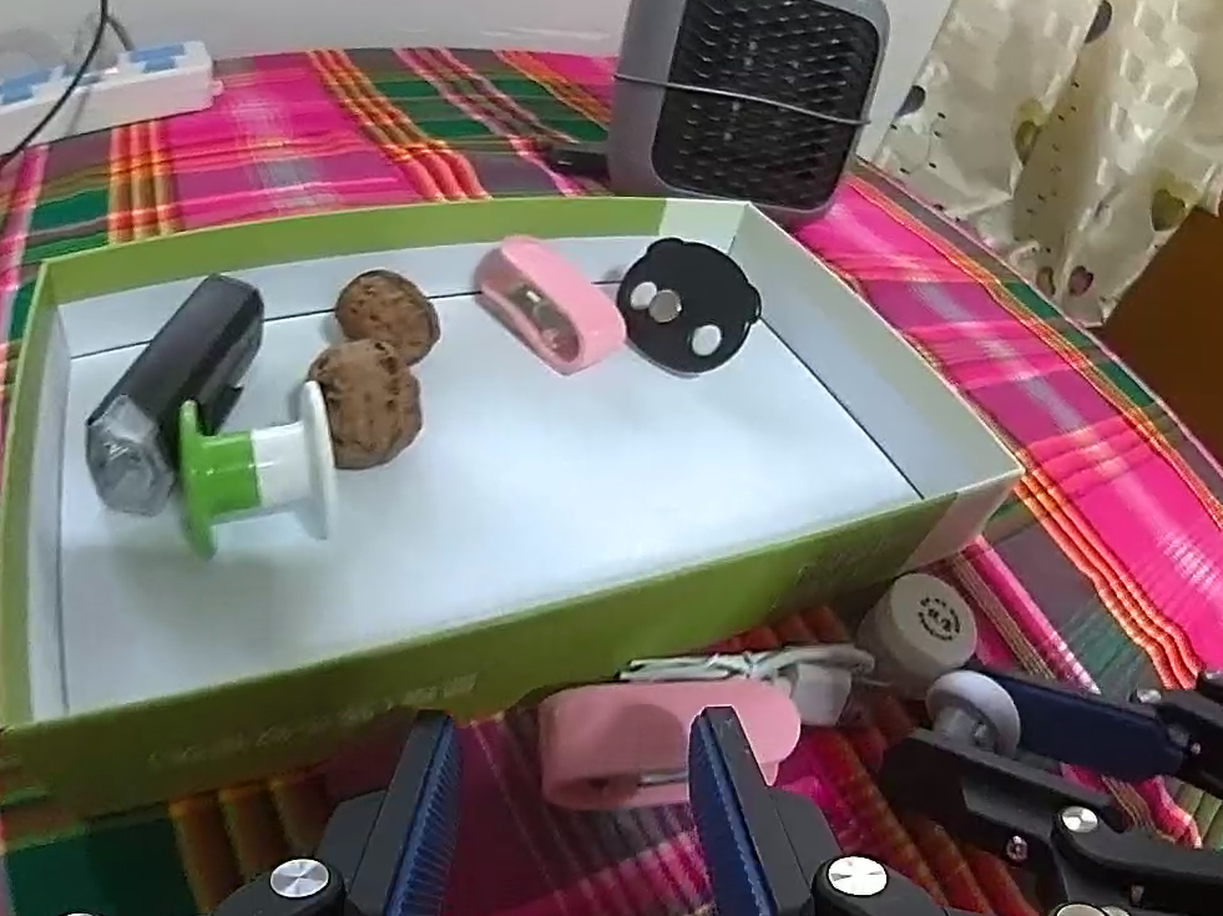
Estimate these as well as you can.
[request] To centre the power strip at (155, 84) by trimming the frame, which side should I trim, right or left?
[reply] Right.
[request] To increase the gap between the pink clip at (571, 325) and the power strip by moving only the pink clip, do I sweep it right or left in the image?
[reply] Right.
